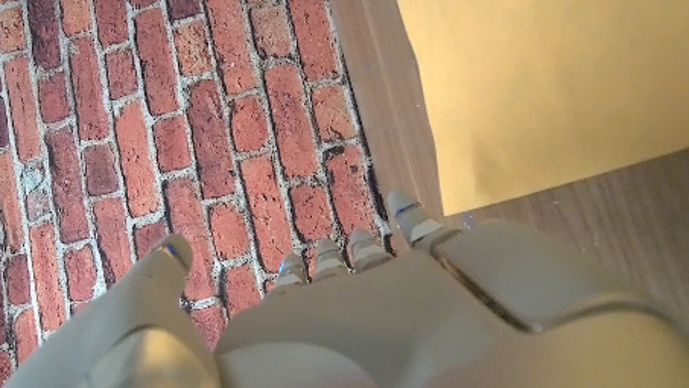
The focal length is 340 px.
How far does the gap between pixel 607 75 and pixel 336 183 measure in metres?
0.42

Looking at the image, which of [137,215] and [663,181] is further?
[137,215]

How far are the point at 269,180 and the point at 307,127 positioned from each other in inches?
3.96

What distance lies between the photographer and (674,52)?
11.7cm

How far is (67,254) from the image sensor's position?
1.649ft

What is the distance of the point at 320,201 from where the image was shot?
53.9 centimetres

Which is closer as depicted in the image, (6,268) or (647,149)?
(647,149)

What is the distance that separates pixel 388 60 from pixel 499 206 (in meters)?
0.19

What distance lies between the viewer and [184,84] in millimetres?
544

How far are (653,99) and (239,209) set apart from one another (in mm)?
485

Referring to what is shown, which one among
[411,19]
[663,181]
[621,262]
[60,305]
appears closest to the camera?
[663,181]

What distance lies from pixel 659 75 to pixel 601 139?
28 mm

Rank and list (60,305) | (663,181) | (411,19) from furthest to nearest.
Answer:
1. (60,305)
2. (411,19)
3. (663,181)

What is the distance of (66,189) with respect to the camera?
514 mm

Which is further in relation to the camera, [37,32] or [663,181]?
[37,32]

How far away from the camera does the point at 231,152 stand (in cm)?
53.7

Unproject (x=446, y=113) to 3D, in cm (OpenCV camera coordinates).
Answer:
(7.0, -5.3, 26.3)

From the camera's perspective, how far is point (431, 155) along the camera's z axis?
0.31m

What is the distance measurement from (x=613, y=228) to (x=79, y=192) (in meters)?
0.67

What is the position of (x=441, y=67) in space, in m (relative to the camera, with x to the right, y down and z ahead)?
(0.064, -0.080, 0.252)

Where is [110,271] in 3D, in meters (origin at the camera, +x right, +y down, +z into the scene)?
(-0.393, 0.120, 0.504)

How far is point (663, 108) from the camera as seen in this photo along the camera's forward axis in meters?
0.12

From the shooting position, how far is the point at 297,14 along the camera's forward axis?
1.865ft
